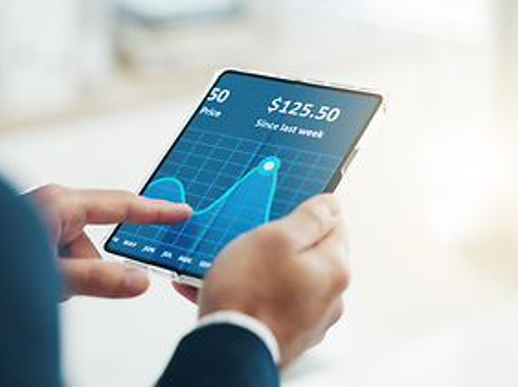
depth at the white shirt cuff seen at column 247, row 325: 130 centimetres.
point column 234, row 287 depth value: 135 centimetres.
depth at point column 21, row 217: 108 centimetres.
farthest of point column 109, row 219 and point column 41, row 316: Point column 109, row 219.
